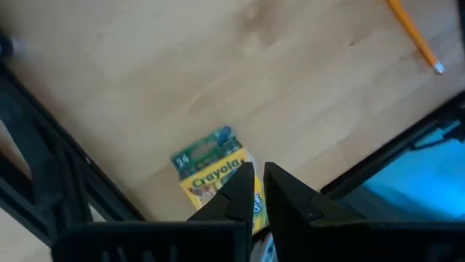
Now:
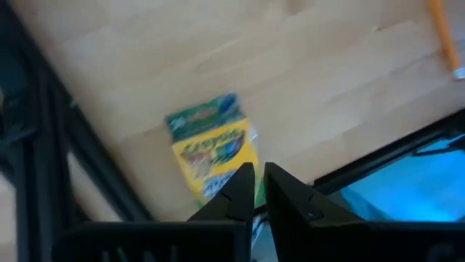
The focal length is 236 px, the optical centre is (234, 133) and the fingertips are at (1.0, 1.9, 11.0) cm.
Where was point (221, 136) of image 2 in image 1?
[223, 167]
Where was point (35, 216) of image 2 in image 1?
out of view
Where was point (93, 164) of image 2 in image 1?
[113, 213]
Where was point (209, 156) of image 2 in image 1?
[215, 188]
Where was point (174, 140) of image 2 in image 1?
[181, 177]
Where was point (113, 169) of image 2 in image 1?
[133, 214]
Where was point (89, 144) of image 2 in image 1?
[107, 195]
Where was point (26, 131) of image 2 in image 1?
[54, 197]
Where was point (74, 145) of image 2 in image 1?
[95, 199]
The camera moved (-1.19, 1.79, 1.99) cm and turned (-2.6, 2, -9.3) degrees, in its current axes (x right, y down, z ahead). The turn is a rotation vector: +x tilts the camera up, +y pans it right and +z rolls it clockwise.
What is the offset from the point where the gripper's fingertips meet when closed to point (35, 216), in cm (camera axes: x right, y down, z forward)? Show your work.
Same point in image 1: out of view, so can't triangulate
Depth by eye ≈ 13.1 cm
Right of the camera ≈ -11.2 cm
Down from the camera ≈ 4.6 cm
From the fingertips = (right, down, depth) - fingertips = (-11.2, 4.6, 13.1) - (1.0, 1.9, 11.0) = (-12.2, 2.7, 2.1) cm
If I closed now, would that point be between the fingertips? no
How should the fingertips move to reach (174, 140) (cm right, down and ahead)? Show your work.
Same point in image 1: (181, 177)
Lens distortion: small
Corrected for the turn = (181, 177) rotated by (2.6, -2, 9.3) degrees = (167, 157)
Parallax in y = 157 - 140 = 17 px
Pixels from centre = 157 - 133 = 24 px
Depth = (focal length · move down - pixels from centre · move ahead) / parallax = (236 · 1.79 - 24 · 1.99) / 17 = (422.44 - 47.76) / 17 = 374.68 / 17 = 22.0 cm
Right of the camera = (x - centre x) · depth / focal length = (174 - 234) · 22.0 / 236 = -5.6 cm
Down from the camera = (y - centre y) · depth / focal length = (140 - 133) · 22.0 / 236 = 0.7 cm
From the fingertips = (right, down, depth) - fingertips = (-5.6, 0.7, 22.0) - (1.0, 1.9, 11.0) = (-6.6, -1.2, 11.0) cm
If I closed now, would that point be between the fingertips? no
